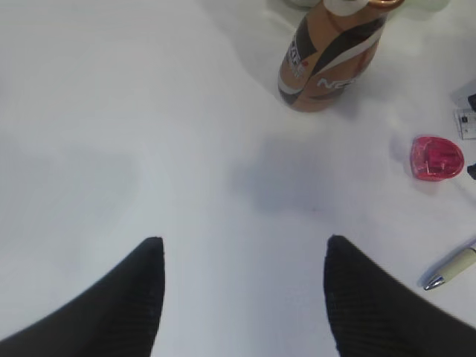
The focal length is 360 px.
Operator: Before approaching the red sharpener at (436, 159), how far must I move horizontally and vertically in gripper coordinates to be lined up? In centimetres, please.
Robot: 16.7 centimetres right / 3.5 centimetres down
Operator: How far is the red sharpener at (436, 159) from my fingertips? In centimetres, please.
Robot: 26.1 centimetres
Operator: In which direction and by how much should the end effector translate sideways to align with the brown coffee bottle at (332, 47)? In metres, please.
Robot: 0.058 metres right
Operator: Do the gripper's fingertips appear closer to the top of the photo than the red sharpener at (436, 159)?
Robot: no
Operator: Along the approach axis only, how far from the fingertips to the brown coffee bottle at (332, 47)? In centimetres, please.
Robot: 14.8 centimetres
